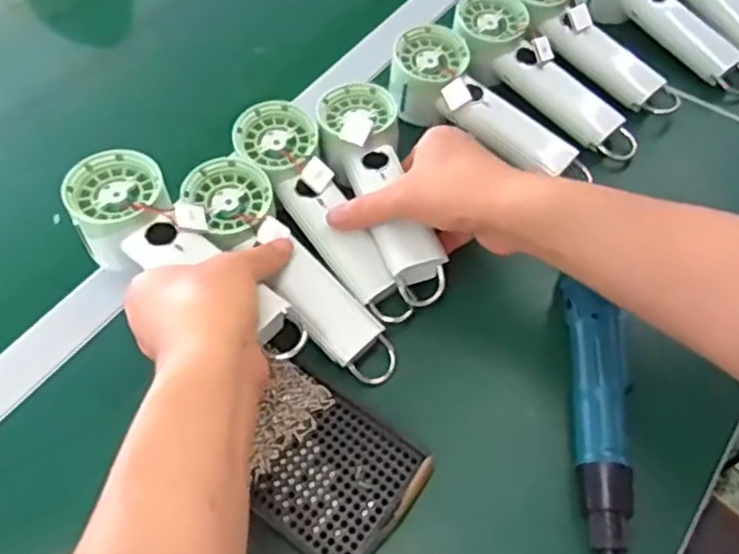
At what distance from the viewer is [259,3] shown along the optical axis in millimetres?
1361

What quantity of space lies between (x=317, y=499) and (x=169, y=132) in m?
1.20

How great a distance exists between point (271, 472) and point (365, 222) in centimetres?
17.1

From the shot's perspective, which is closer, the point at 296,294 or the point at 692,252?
the point at 692,252

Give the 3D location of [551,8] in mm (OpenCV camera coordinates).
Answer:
(165, -244, 592)

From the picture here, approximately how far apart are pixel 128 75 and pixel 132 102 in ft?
0.18

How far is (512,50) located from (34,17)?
3.458ft

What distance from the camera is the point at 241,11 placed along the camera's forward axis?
1.37 m

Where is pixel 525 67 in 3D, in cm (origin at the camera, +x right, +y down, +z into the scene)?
(13.5, -18.1, 56.8)

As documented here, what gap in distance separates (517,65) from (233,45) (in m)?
0.98

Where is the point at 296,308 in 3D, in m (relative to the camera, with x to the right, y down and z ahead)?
(-0.049, 0.021, 0.468)

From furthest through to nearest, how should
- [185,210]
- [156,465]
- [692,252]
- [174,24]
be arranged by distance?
[174,24]
[185,210]
[692,252]
[156,465]

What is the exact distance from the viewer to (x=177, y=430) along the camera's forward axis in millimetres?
328

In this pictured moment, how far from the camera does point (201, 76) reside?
4.677 ft

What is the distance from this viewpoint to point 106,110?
1376mm

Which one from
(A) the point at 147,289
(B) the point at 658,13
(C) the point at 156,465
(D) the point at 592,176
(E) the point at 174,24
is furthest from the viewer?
(E) the point at 174,24

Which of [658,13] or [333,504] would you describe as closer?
[333,504]

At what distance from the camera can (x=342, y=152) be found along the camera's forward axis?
0.52 meters

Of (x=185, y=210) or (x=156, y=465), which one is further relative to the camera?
(x=185, y=210)

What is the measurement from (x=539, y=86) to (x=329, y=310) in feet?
0.90

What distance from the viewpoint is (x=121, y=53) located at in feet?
4.45

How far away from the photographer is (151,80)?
139.5 cm

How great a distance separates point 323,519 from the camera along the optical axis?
41.3 centimetres
